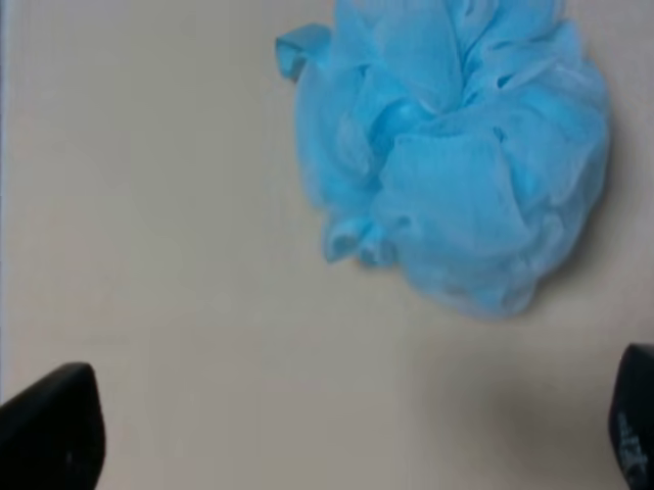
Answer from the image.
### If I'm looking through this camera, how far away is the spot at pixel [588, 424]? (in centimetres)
About 26.9 centimetres

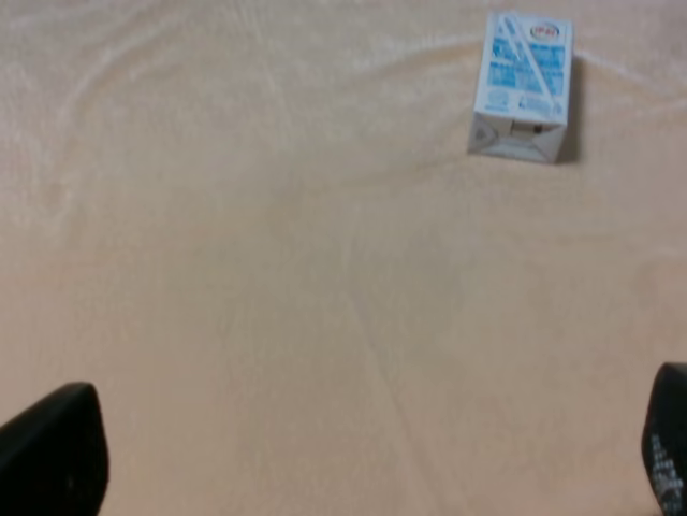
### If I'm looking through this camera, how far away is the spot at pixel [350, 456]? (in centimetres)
About 35.2 centimetres

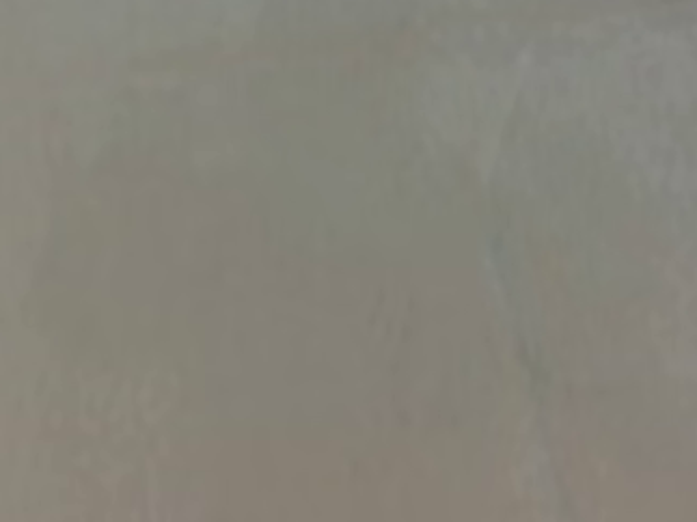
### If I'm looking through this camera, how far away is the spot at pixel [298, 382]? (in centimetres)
About 35.7 centimetres

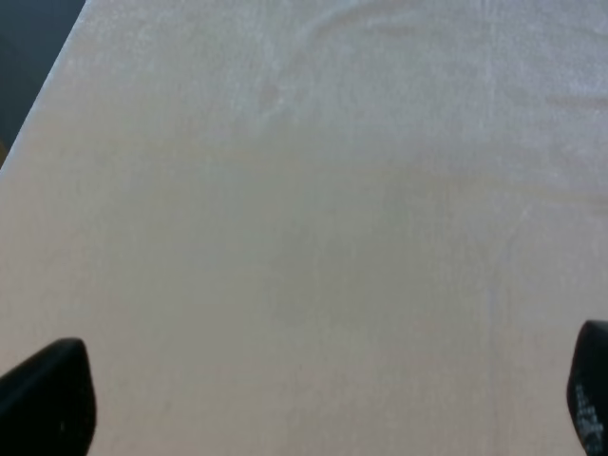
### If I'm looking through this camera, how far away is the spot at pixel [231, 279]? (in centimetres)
About 36.6 centimetres

